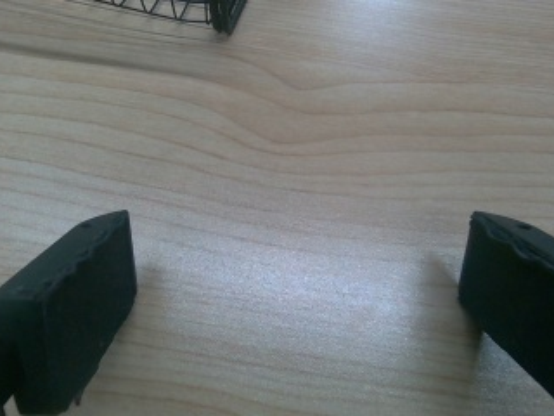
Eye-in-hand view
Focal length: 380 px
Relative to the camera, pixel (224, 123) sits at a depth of 13 cm.
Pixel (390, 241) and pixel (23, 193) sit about 11 cm from each other.
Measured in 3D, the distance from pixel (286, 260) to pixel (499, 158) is 8 cm.
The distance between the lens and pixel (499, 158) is 12 cm.
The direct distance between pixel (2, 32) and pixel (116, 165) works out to 9 cm.
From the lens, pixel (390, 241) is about 11 cm away.
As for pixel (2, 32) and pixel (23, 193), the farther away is pixel (2, 32).
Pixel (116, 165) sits 12 cm from the camera.
